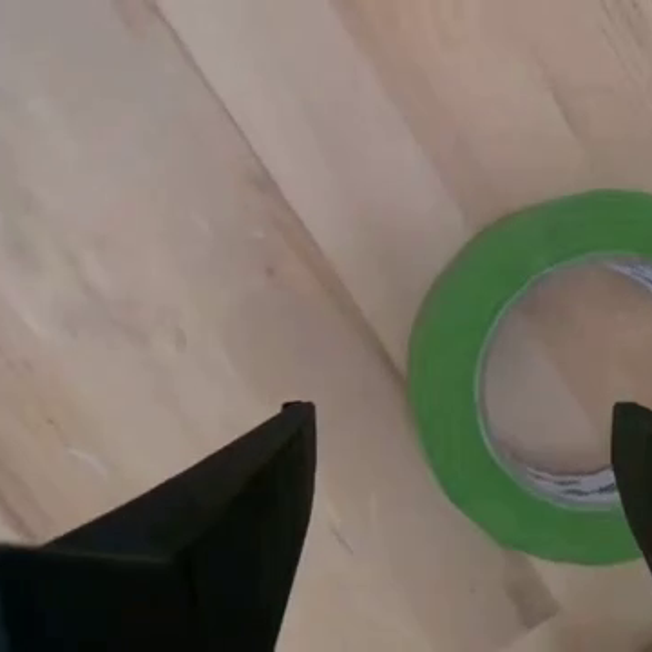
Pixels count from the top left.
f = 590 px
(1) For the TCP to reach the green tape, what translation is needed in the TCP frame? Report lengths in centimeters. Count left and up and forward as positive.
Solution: (-3.5, -7.0, +6.9)
